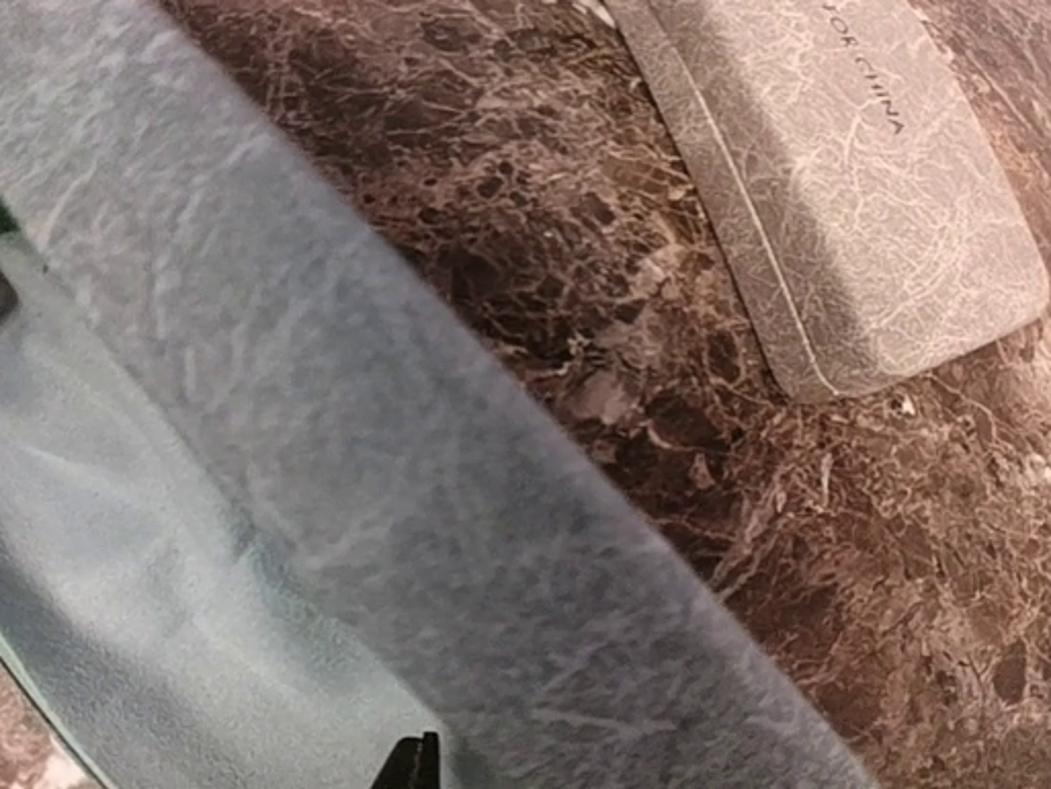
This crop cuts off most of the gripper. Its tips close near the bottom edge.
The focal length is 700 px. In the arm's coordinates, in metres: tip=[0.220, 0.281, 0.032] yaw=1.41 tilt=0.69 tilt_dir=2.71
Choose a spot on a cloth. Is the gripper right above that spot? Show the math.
Cloth: pixel (101, 572)
Where the gripper would land: (470, 731)
Error right in the picture ≈ -0.063 m
Error up in the picture ≈ 0.027 m
Picture right, in the arm's axes = (cos(yaw), sin(yaw)) = (cos(1.41), sin(1.41)) = (0.160, 0.987)
Picture up, in the arm's axes = (-sin(yaw), cos(yaw)) = (-0.987, 0.160)
Move = error right × picture right + error up × picture up = -0.063 × (0.160, 0.987) + 0.027 × (-0.987, 0.160) = (-0.037, -0.058) m
Goal = tip + move = (0.220, 0.281) + (-0.037, -0.058) = (0.183, 0.223) m
Distance to move = √((-0.037)² + (-0.058)²) = 0.069 m
Lined up (within 0.02 m)? 0.069 ≥ 0.02, so no
